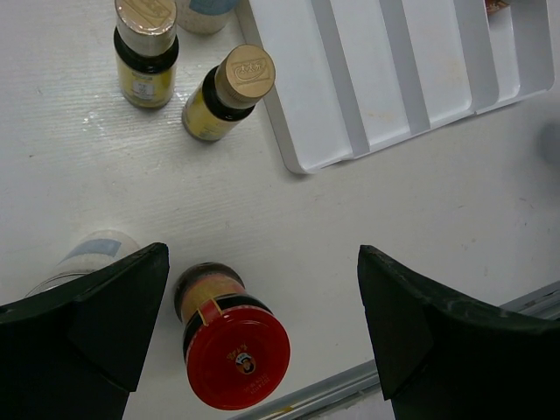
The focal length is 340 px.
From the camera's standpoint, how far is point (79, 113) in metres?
0.28

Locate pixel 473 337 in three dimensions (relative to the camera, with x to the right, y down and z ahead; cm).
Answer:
(3.6, 2.2, 6.1)

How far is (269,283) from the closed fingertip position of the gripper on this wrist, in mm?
216

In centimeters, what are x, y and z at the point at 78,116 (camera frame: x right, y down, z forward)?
(-16.3, -8.1, 28.4)

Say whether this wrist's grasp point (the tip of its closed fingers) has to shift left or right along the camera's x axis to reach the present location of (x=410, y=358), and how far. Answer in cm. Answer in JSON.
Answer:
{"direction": "right", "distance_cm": 4.2}

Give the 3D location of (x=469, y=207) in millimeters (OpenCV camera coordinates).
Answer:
(253, -7, 441)

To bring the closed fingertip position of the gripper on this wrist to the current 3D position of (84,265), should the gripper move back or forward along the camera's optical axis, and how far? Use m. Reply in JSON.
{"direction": "forward", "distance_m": 0.040}

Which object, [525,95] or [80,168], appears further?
[525,95]

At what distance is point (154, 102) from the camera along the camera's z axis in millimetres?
277

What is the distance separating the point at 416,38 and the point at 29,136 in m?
0.40

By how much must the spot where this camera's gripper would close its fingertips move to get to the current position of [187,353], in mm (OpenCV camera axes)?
(-46, 67, 54)

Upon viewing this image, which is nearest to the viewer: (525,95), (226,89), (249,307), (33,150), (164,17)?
(164,17)

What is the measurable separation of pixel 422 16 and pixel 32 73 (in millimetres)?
394

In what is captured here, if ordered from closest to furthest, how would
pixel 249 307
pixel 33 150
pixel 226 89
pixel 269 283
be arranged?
pixel 226 89, pixel 249 307, pixel 33 150, pixel 269 283

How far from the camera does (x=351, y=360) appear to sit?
0.40 metres

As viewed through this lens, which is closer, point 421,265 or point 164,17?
point 164,17

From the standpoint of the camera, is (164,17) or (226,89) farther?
(226,89)

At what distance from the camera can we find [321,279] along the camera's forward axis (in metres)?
0.38

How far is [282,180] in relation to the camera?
0.35 m

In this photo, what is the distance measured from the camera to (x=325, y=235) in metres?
0.37

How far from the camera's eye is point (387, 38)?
1.217ft

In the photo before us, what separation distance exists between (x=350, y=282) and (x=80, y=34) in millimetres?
352

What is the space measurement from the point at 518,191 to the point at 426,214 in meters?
0.16

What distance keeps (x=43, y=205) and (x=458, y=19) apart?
0.48 meters

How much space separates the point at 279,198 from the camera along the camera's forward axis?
0.35 meters

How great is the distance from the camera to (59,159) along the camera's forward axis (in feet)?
0.93

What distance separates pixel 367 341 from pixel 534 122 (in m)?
0.38
